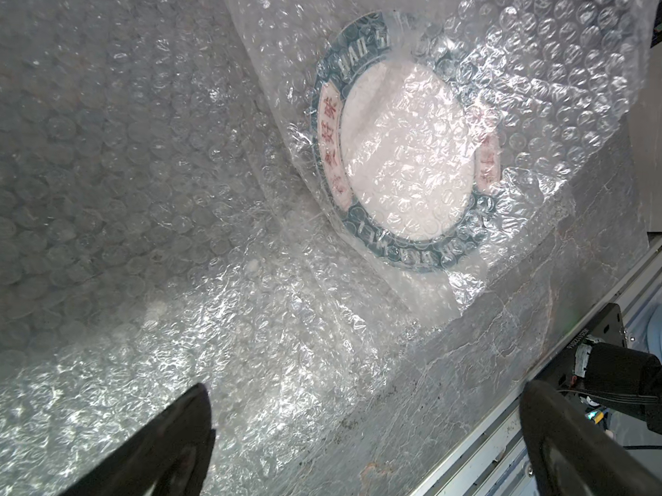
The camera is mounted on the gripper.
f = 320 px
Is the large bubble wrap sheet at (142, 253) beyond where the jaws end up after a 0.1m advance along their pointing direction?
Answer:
No
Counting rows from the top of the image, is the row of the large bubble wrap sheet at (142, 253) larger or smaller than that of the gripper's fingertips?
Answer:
Smaller
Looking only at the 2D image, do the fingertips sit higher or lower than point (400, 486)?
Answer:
Higher
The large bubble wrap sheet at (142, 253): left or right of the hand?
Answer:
left
